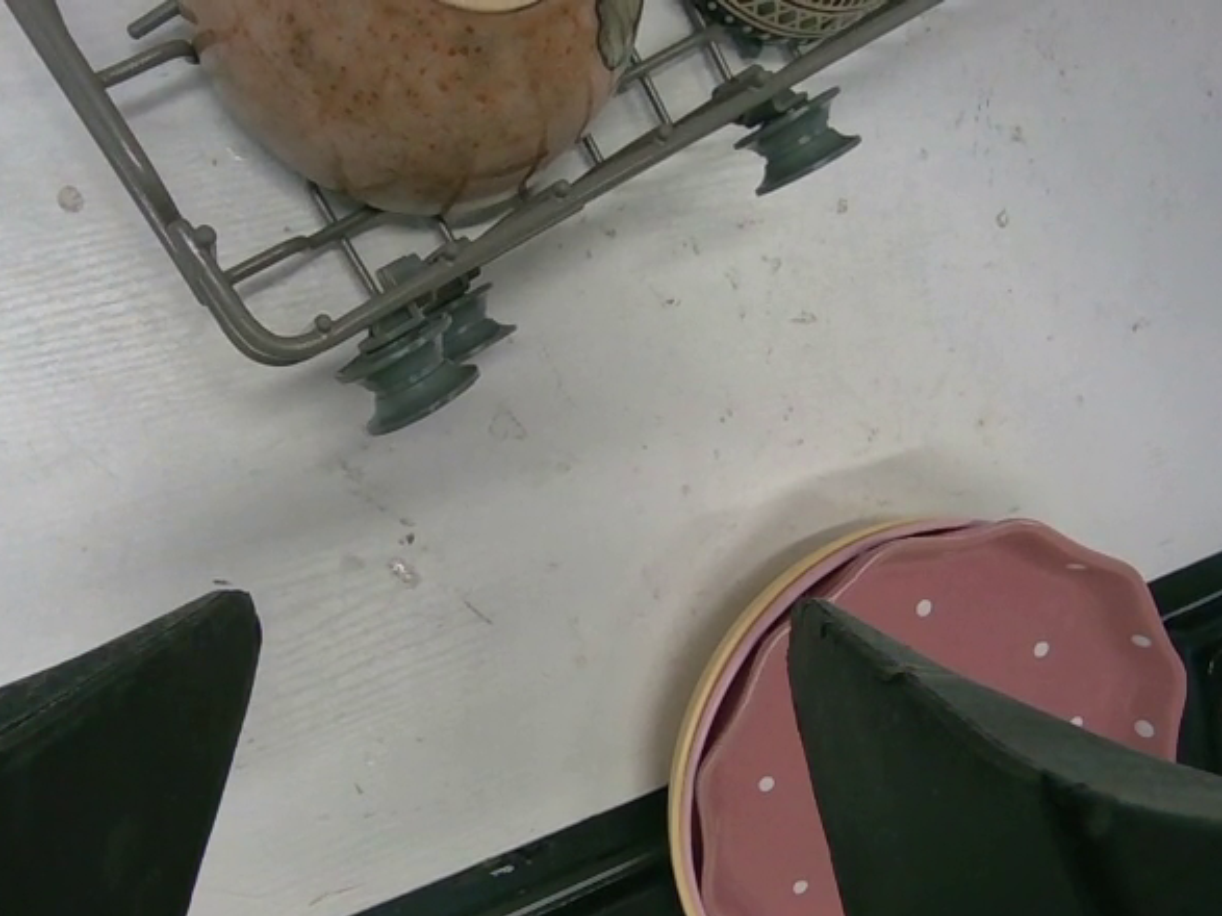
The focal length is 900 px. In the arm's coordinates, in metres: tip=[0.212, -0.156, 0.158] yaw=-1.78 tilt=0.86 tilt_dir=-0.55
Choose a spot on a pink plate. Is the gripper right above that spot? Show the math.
Pink plate: at (1000, 598)
Where the gripper would land: (371, 525)
Offset right in the picture ≈ 0.218 m
Offset up in the picture ≈ -0.028 m
Picture right, in the arm's axes = (cos(yaw), sin(yaw)) = (cos(-1.78), sin(-1.78)) = (-0.208, -0.978)
Picture up, in the arm's axes = (-sin(yaw), cos(yaw)) = (0.978, -0.208)
Move = offset right × picture right + offset up × picture up = 0.218 × (-0.208, -0.978) + (-0.028) × (0.978, -0.208) = (-0.073, -0.207) m
Goal = tip + move = (0.212, -0.156) + (-0.073, -0.207) = (0.139, -0.363) m
Distance to move = √((-0.073)² + (-0.207)²) = 0.219 m
Lined up (within 0.02 m)? 0.219 ≥ 0.02, so no
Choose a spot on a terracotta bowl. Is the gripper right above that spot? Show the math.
Terracotta bowl: at (417, 98)
Where the gripper would land: (371, 525)
Offset right in the picture ≈ 0.001 m
Offset up in the picture ≈ 0.111 m
Picture right, in the arm's axes = (cos(yaw), sin(yaw)) = (cos(-1.78), sin(-1.78)) = (-0.208, -0.978)
Picture up, in the arm's axes = (-sin(yaw), cos(yaw)) = (0.978, -0.208)
Move = offset right × picture right + offset up × picture up = 0.001 × (-0.208, -0.978) + 0.111 × (0.978, -0.208) = (0.108, -0.024) m
Goal = tip + move = (0.212, -0.156) + (0.108, -0.024) = (0.320, -0.180) m
Distance to move = √(0.108² + (-0.024)²) = 0.111 m
Lined up (within 0.02 m)? 0.111 ≥ 0.02, so no
